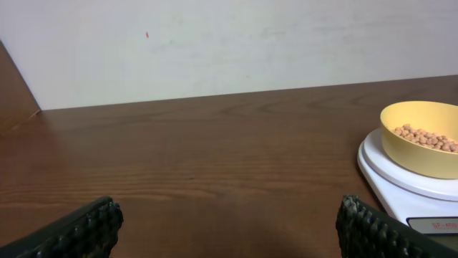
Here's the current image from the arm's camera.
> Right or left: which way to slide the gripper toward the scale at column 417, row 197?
Right!
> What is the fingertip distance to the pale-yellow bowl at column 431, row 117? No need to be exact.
35 cm away.
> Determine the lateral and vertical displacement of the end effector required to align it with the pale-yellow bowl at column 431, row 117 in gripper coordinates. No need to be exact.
It's 27 cm to the right and 5 cm down.
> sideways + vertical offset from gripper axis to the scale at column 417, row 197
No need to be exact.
To line the gripper up with the scale at column 417, row 197 in its own frame, it should move 21 cm to the right and 11 cm down.
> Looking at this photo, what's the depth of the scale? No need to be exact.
The scale sits about 26 cm away.
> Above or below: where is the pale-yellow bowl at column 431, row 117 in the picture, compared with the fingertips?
The pale-yellow bowl at column 431, row 117 appears above the fingertips in the picture.
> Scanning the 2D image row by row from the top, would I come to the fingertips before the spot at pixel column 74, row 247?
Yes.
